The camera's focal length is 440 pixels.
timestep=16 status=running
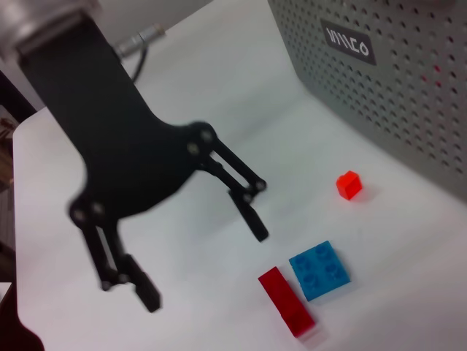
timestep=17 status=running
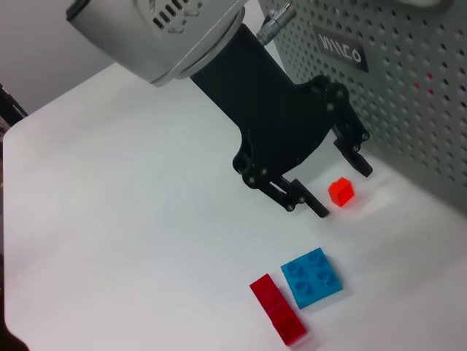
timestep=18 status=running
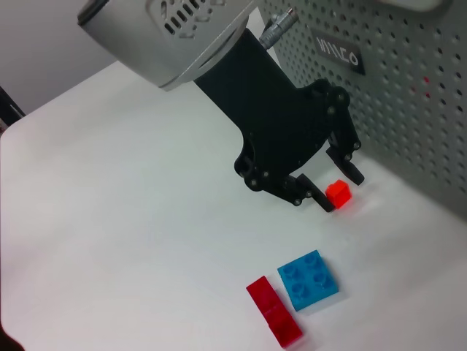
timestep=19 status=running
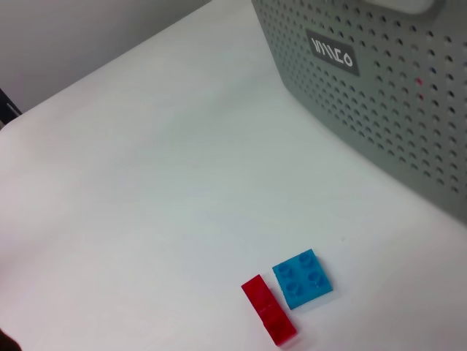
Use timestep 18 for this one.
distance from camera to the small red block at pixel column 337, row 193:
33.0 centimetres
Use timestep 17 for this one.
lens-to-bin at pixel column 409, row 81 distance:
24.9 centimetres
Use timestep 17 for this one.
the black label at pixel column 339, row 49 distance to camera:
29.3 centimetres
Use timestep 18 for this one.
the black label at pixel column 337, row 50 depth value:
29.1 centimetres
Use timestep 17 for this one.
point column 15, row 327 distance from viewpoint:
38.5 centimetres
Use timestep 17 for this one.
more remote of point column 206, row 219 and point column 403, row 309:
Point column 206, row 219
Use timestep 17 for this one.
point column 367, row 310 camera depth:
27.8 centimetres
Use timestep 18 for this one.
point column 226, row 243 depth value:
35.8 centimetres
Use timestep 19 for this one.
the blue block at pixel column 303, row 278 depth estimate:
30.0 centimetres
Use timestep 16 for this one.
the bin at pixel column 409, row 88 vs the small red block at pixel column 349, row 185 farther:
The small red block
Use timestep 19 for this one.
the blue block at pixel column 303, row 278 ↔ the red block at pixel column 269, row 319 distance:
3.5 centimetres
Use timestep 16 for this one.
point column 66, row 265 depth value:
42.2 centimetres
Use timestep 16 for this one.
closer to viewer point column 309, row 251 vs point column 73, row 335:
Point column 309, row 251
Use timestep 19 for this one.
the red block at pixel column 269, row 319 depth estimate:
28.9 centimetres
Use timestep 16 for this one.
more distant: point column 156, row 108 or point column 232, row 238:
Point column 156, row 108
